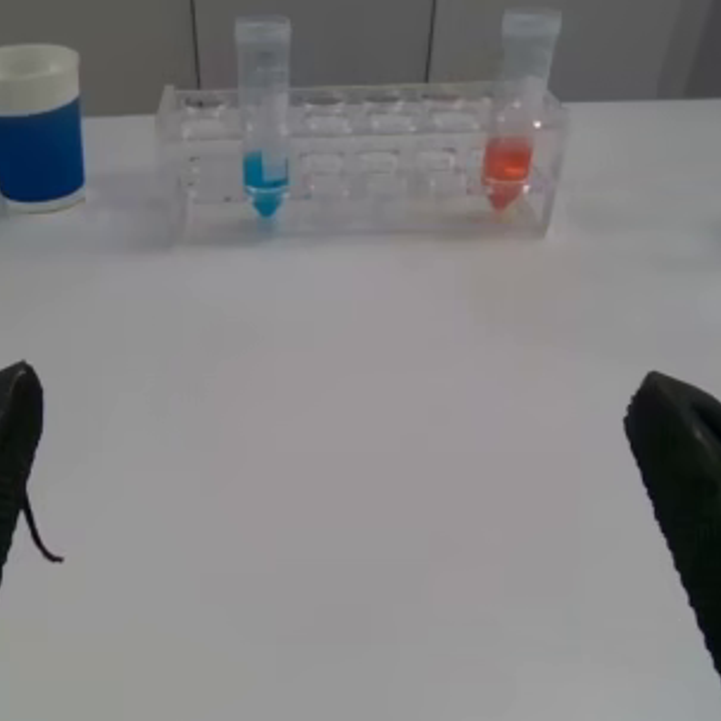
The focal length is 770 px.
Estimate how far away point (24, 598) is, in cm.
27.8
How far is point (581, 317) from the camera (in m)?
0.409
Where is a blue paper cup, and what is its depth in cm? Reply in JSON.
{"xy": [20, 79], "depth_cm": 45.8}
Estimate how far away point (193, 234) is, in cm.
48.9
